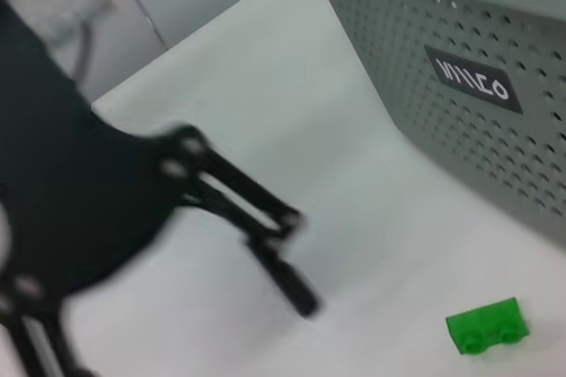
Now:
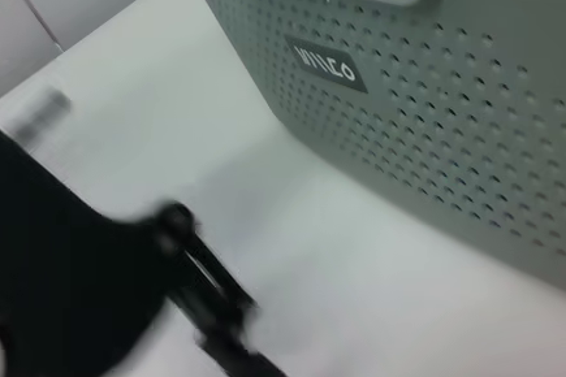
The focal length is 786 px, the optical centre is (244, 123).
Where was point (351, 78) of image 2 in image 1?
[504, 97]
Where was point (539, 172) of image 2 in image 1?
out of view
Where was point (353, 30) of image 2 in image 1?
[514, 47]
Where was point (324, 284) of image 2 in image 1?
[454, 311]
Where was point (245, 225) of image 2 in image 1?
[364, 241]
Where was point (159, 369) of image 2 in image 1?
out of view
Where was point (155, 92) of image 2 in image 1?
[265, 95]
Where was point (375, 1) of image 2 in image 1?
[553, 19]
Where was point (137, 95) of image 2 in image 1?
[246, 97]
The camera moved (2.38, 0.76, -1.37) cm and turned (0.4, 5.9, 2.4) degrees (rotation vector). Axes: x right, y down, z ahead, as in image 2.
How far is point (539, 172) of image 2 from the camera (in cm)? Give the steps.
In image 1: out of view, so can't triangulate
Depth by eye ≈ 27.5 cm
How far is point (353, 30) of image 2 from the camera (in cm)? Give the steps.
In image 1: (514, 47)
Lens distortion: small
With the camera's turn undone = (514, 47) rotated by (-0.4, -5.9, -2.4) degrees = (423, 45)
Disparity in x = 423 - 353 = 70 px
Pixels from centre = 423 - 244 = 179 px
Depth = (focal length * move right - pixels from centre * move ahead) / disparity = (786 * 2.38 - 179 * (-1.37)) / 70 = (1870.68 - (-245.23)) / 70 = 2115.91 / 70 = 30.2 cm
